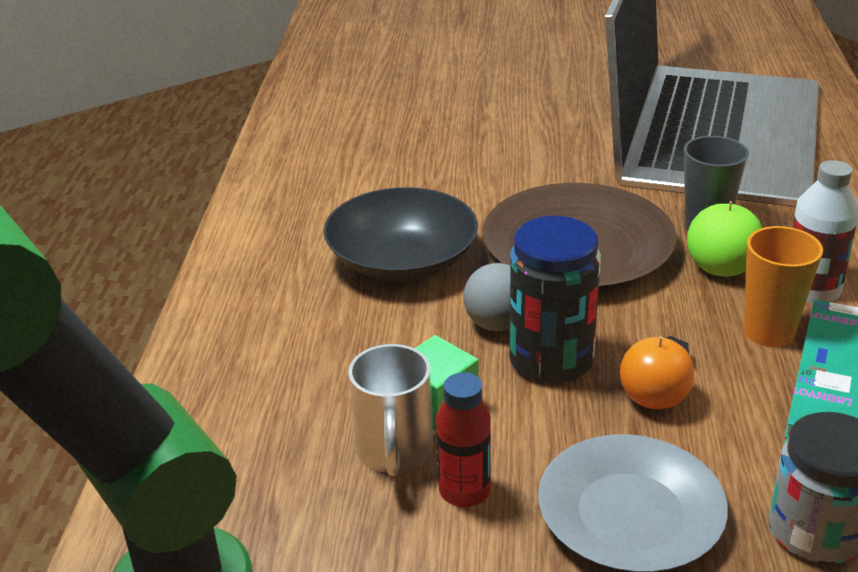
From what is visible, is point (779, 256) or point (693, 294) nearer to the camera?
point (779, 256)

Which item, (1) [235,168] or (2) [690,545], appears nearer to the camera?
(2) [690,545]

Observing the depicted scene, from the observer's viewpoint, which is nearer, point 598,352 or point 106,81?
point 598,352

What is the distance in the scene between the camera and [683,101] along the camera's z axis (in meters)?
1.483

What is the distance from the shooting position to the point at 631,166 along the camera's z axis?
134.7 cm

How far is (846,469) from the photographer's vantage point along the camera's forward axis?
807 millimetres

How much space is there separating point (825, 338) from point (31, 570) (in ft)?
4.904

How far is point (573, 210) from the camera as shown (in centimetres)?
127.7

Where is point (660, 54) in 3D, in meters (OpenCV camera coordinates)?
(0.336, -0.336, 1.637)

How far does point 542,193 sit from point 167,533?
67.8 centimetres

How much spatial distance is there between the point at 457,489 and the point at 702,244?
1.323ft

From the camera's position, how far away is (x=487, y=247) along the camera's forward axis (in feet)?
3.904

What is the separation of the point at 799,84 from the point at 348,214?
26.73 inches

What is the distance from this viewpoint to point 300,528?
0.906 metres

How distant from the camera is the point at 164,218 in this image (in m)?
2.958

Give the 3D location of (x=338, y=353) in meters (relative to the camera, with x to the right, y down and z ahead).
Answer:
(-0.088, 0.065, 1.090)

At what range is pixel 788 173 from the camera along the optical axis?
1.322 metres
